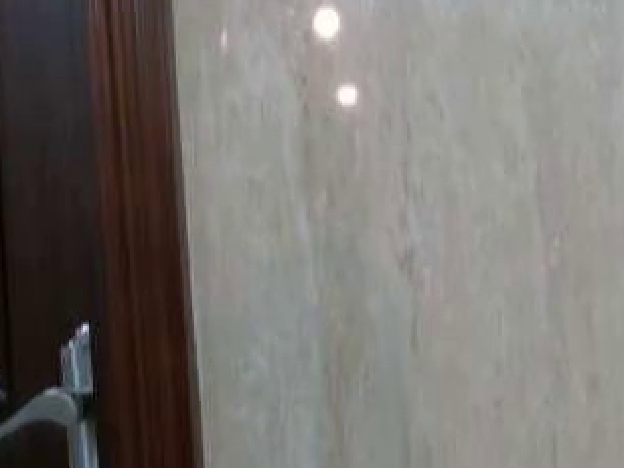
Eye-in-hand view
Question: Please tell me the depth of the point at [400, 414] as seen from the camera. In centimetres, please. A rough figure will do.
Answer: 44 cm

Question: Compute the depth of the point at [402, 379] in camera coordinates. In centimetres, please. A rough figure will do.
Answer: 44 cm

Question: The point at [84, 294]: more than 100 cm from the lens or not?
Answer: nope

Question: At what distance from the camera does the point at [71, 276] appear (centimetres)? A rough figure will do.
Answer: 58 cm

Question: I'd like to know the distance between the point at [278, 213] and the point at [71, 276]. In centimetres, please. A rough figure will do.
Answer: 22 cm

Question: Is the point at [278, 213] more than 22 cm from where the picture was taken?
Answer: yep

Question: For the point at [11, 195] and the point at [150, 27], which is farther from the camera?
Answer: the point at [11, 195]

